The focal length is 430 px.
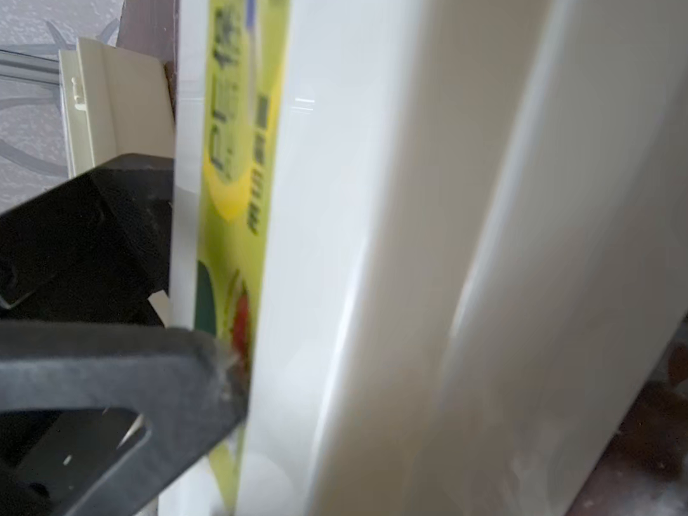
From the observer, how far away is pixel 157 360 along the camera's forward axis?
60 mm

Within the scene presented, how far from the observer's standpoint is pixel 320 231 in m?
0.052

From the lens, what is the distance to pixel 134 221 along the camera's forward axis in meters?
0.151

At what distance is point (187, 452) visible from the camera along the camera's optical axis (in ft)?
0.220

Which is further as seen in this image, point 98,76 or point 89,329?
point 98,76

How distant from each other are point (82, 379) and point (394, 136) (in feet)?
0.179

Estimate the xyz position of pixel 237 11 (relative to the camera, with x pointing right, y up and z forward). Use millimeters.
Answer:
(-16, 33, 66)

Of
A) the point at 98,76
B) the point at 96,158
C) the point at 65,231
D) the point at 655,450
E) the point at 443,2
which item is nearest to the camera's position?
the point at 443,2

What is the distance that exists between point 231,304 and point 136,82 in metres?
0.415

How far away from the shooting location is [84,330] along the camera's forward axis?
0.063 m

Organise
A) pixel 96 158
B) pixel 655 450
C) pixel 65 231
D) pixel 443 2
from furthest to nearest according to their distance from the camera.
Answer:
pixel 96 158
pixel 65 231
pixel 655 450
pixel 443 2

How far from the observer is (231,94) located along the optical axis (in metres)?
0.070

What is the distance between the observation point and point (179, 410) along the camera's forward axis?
0.208 ft

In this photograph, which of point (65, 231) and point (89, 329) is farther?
point (65, 231)

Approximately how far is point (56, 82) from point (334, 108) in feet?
3.058

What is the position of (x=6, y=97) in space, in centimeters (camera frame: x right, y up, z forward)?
(-57.7, 25.3, 73.8)

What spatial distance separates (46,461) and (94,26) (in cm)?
79.2

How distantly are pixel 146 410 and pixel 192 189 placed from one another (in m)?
0.044

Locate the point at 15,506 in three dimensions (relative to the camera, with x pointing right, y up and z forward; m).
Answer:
(-0.068, -0.048, 0.081)

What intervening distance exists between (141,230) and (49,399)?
0.098 meters

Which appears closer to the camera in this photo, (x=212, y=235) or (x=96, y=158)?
(x=212, y=235)

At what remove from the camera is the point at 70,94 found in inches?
15.24

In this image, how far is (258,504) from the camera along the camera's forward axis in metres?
0.067
